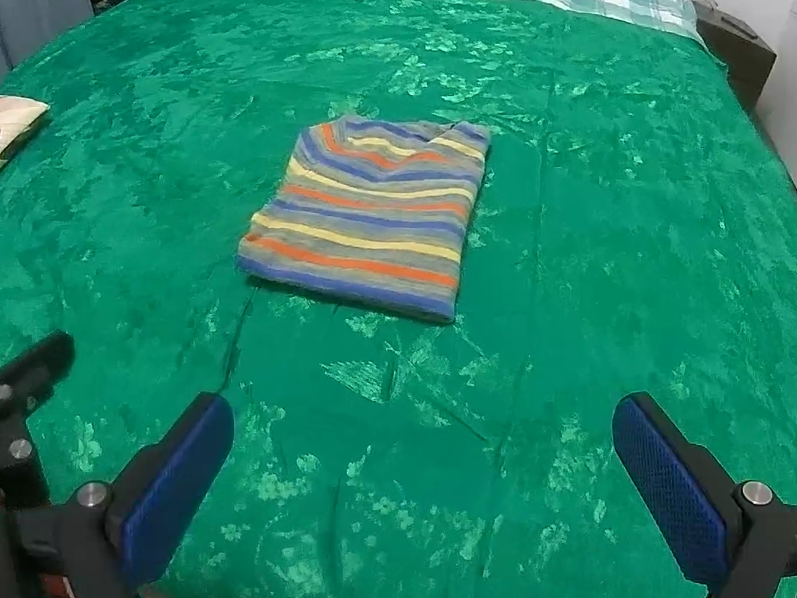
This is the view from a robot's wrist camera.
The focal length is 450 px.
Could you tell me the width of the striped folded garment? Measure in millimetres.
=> 196
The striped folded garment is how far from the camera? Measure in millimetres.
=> 432
